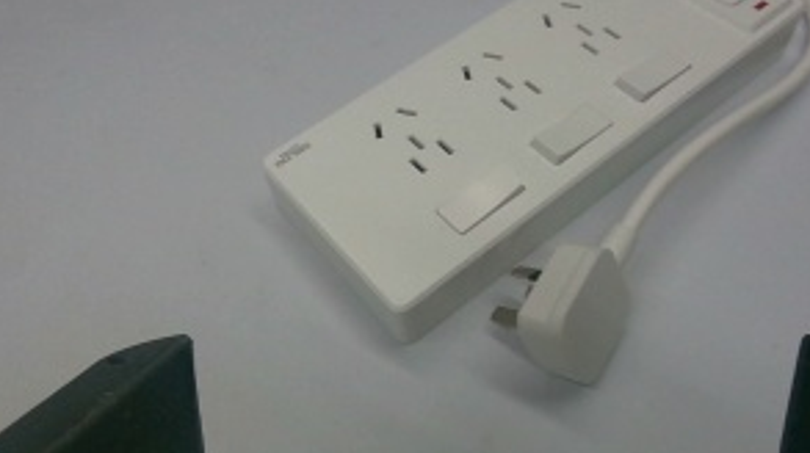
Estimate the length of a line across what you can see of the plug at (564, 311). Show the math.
True size ~ 3.9 cm
Opposite edges: (536, 364), (598, 249)
Apparent size = sqrt((598 - 536)**2 + (364 - 249)**2) = 131 px
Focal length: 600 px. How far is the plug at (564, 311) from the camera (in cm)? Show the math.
Distance = focal length * true size / apparent size = 600 * 3.9 / 131 = 17.9 cm
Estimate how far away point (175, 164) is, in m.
0.254
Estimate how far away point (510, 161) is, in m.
0.210
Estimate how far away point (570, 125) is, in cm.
21.4
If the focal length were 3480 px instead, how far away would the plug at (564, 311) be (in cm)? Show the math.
Distance = focal length * true size / apparent size = 3480 * 3.9 / 131 = 103.6 cm
